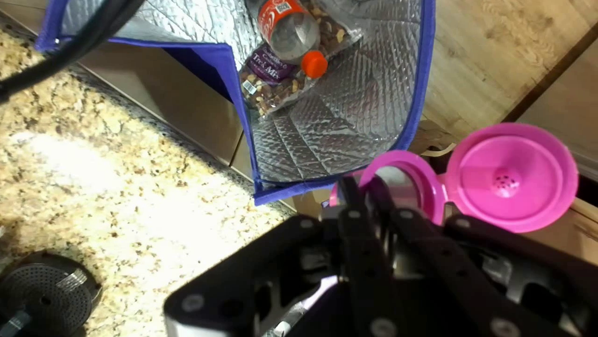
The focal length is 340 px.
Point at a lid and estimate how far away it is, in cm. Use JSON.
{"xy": [314, 63], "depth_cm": 42.7}
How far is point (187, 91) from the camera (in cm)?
54.7
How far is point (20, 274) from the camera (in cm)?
45.6
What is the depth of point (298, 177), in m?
0.387
